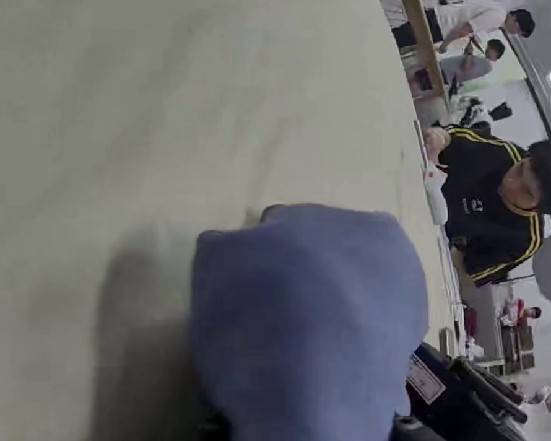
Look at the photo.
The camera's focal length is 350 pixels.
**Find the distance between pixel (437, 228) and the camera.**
The depth is 70.6 centimeters.

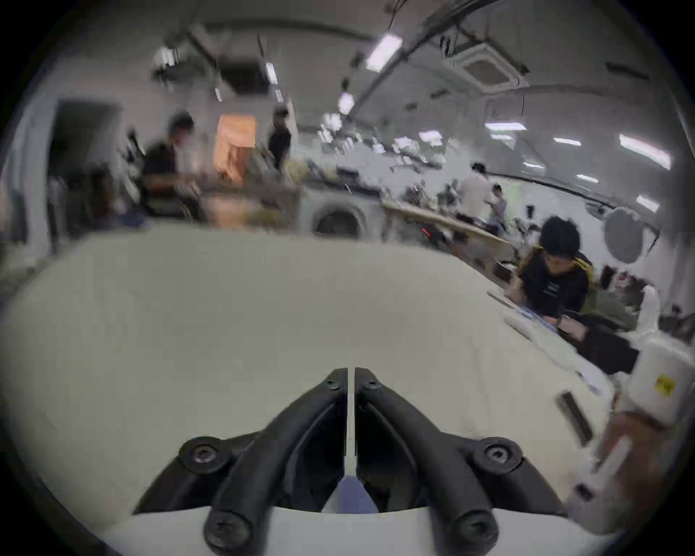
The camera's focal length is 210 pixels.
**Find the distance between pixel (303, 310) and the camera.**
The depth is 44.4 centimeters.

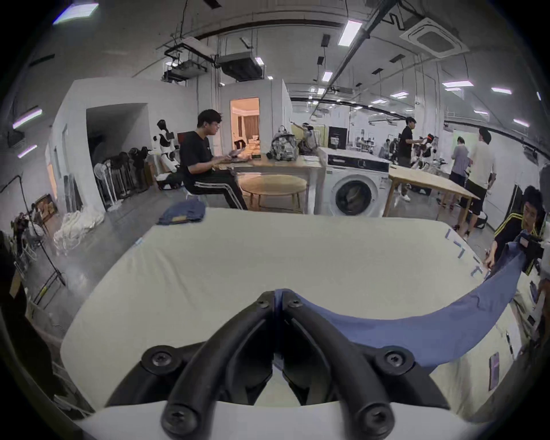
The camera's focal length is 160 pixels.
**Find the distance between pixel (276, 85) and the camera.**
The depth is 455.0 centimeters.

